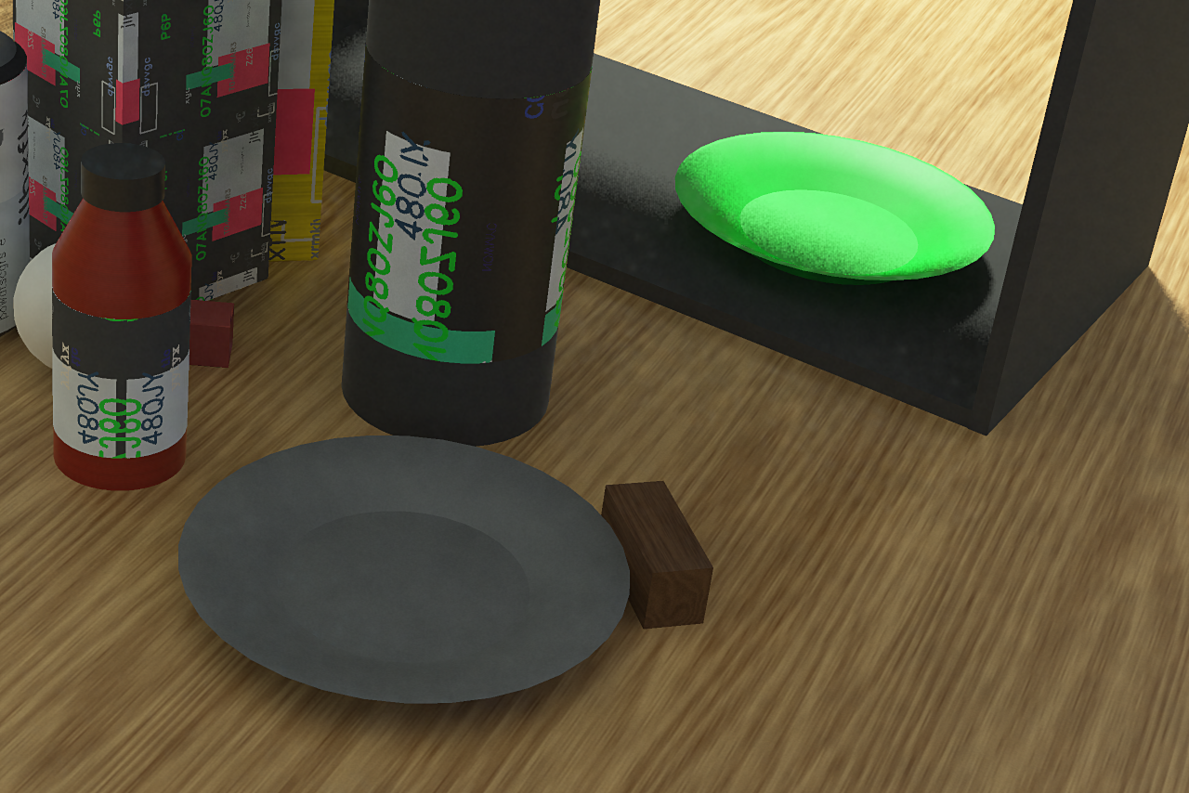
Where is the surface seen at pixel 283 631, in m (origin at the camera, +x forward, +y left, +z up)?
(0.773, 0.108, -0.082)

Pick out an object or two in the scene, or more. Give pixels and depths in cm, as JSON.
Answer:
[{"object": "plate", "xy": [834, 207], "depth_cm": 110.8}, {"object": "bottle", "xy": [121, 327], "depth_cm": 81.2}]

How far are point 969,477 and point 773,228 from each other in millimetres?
200

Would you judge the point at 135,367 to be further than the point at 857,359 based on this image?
No

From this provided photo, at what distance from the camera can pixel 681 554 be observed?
0.814 meters

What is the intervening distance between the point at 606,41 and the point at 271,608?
0.590 metres

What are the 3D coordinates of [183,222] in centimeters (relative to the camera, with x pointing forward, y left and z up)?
(94.7, 17.5, 7.4)

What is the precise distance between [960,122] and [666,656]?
1.786 ft

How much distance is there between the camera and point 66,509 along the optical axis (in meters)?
0.836

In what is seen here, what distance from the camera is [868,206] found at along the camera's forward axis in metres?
1.114

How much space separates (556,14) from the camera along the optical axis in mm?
816

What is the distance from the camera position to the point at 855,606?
2.767 feet

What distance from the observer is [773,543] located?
0.873 metres

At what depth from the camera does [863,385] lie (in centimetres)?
98.6

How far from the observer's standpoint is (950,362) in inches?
39.19

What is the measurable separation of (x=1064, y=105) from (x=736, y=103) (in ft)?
1.155

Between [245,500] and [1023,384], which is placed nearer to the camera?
[245,500]
